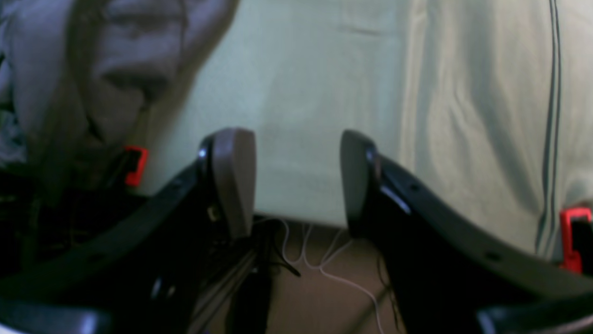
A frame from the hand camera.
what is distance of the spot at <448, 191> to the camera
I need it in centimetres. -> 21.9 centimetres
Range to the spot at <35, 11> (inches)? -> 7.2 inches
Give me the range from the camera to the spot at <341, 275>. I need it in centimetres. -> 90.5 centimetres
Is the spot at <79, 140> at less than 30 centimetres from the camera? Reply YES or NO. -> YES
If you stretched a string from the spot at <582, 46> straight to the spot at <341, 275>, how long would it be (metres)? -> 0.841 metres
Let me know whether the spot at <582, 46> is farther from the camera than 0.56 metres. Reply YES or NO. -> NO
